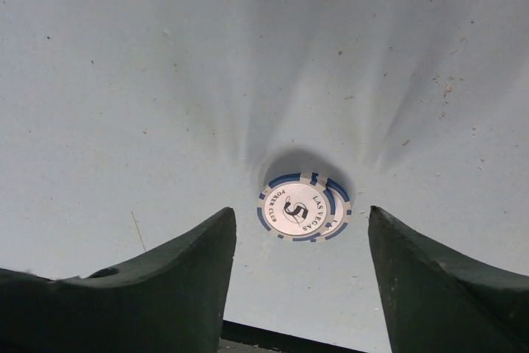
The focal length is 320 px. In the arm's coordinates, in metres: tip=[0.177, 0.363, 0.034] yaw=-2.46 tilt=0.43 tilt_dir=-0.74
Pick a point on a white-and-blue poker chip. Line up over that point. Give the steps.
White-and-blue poker chip: at (297, 201)
Going straight down, the gripper lands at: (303, 203)
Error right in the picture ≈ -0.003 m
Error up in the picture ≈ 0.001 m
Picture right, in the arm's axes = (cos(yaw), sin(yaw)) = (cos(-2.46), sin(-2.46)) = (-0.777, -0.630)
Picture up, in the arm's axes = (-sin(yaw), cos(yaw)) = (0.630, -0.777)
Move = error right × picture right + error up × picture up = -0.003 × (-0.777, -0.630) + 0.001 × (0.630, -0.777) = (0.003, 0.001) m
Goal = tip + move = (0.177, 0.363) + (0.003, 0.001) = (0.180, 0.364) m
Length of the move = √(0.003² + 0.001²) = 0.003 m
Lined up to begin with (within 0.02 m)? 0.003 < 0.02, so yes
